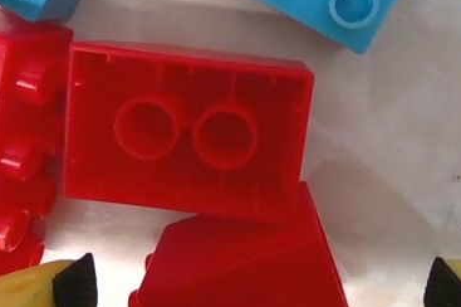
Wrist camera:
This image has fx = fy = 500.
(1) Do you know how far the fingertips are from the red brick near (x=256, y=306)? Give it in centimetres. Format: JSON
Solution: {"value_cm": 0.4}
